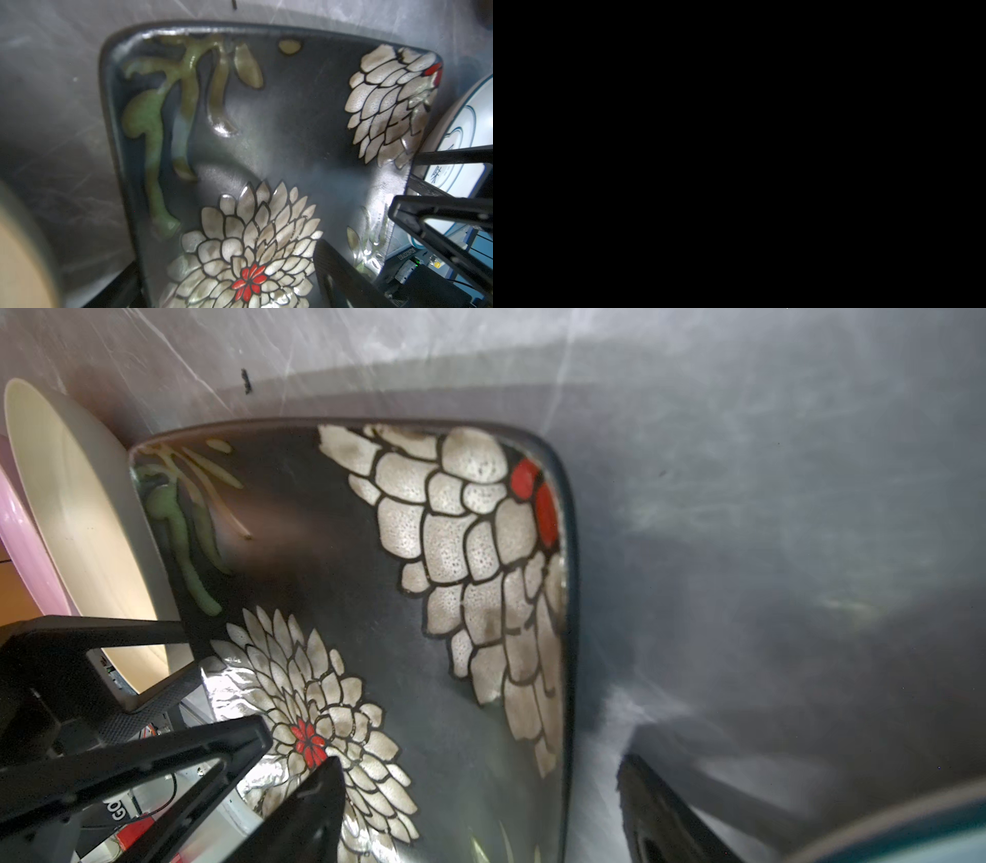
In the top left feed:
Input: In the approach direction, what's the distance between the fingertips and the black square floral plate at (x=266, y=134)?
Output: 2.5 centimeters
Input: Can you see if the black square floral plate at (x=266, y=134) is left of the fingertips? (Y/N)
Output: N
